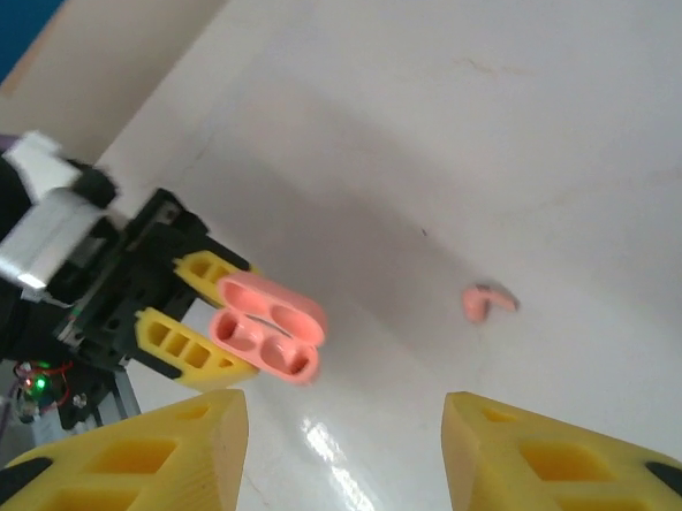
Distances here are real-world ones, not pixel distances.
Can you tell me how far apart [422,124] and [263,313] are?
21.8cm

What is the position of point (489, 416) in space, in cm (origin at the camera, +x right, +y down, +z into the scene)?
(2.6, 2.8, 7.9)

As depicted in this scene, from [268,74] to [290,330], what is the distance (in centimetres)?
37.1

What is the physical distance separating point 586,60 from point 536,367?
21.2cm

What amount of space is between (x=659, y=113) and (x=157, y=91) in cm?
58.8

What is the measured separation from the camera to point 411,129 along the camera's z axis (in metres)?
0.36

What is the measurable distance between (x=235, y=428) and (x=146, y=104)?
643mm

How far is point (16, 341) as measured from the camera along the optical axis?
42.7 centimetres

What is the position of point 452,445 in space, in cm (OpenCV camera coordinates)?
(2.1, 3.7, 8.7)

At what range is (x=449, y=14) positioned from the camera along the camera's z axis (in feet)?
1.27

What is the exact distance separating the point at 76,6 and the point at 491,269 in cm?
62.3

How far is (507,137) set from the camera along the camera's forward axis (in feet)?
1.03

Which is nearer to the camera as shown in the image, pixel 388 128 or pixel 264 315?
pixel 264 315

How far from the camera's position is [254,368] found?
22.7 cm

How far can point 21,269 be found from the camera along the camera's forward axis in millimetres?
174

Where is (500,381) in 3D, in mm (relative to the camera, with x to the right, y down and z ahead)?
(92, 73, 260)

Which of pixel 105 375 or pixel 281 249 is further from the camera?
pixel 105 375

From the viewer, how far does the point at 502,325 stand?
10.69 inches

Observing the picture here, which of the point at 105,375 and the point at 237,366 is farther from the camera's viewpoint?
the point at 105,375

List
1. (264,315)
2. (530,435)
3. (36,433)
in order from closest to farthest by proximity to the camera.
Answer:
(530,435) → (264,315) → (36,433)

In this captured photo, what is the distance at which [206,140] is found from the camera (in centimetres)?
51.0

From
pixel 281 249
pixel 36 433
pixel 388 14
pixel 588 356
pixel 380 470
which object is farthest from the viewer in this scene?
pixel 36 433

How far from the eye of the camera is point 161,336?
0.757ft
